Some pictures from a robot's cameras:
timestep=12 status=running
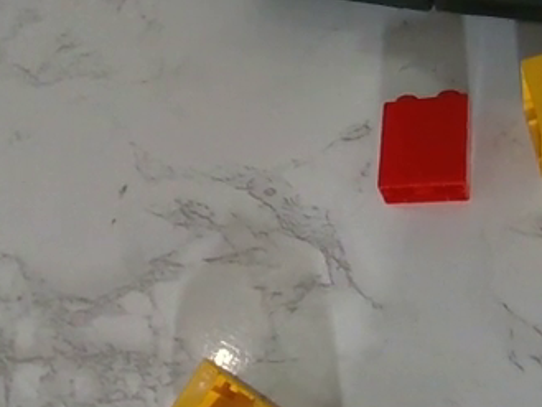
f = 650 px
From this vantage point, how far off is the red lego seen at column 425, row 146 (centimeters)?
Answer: 25.3
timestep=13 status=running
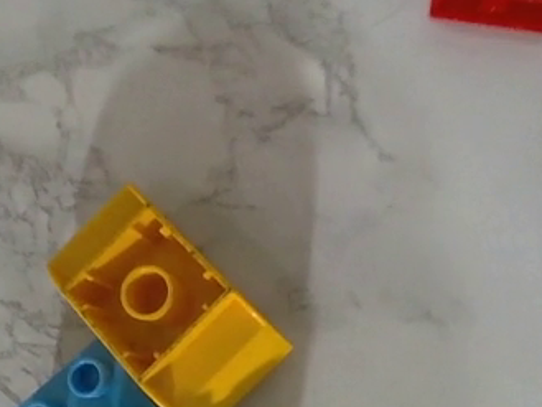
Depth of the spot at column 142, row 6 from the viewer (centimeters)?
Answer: 20.5
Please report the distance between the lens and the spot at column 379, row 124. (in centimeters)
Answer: 18.1
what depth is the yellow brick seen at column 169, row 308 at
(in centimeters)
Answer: 15.0
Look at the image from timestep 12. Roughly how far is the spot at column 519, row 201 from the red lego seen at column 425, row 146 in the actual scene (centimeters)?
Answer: 3.9
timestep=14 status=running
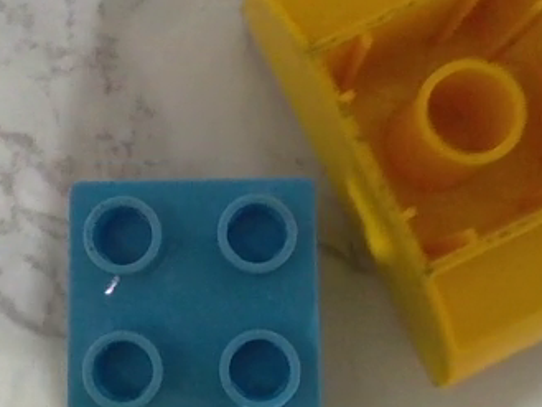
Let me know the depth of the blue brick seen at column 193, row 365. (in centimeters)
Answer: 7.4
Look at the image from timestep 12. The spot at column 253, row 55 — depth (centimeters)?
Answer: 32.5
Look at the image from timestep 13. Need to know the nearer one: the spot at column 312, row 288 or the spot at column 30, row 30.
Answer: spot at column 312, row 288
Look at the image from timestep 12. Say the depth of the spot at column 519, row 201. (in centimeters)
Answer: 24.8
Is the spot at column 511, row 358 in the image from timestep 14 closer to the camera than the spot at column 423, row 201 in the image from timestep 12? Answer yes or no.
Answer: Yes.
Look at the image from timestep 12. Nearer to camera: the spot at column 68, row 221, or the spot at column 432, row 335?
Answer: spot at column 432, row 335
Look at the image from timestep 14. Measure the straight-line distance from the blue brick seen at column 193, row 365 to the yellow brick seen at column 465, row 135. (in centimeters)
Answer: 4.6
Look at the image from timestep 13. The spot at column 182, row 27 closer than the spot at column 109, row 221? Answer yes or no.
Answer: No.
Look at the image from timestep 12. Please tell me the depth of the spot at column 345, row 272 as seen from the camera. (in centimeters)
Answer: 25.9
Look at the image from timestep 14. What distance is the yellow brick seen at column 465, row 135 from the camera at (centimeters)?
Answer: 8.9
